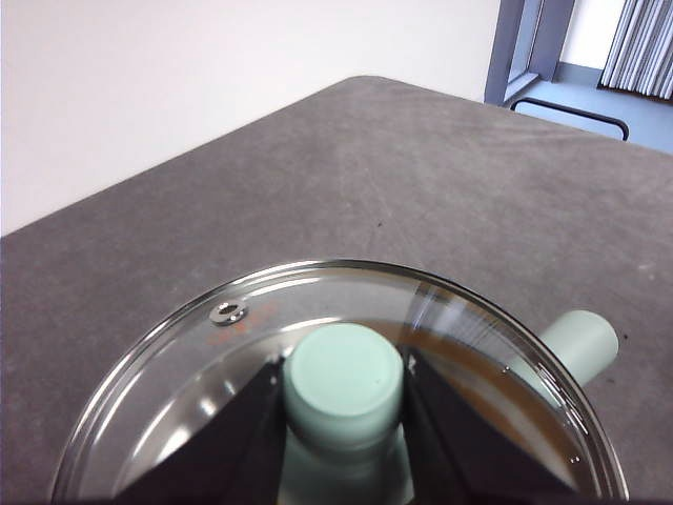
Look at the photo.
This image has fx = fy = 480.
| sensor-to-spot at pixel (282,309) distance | 7.1 inches |
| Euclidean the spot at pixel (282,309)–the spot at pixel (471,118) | 24.8 inches |
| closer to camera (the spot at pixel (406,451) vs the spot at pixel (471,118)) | the spot at pixel (406,451) |
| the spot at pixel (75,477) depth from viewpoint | 5.3 inches |
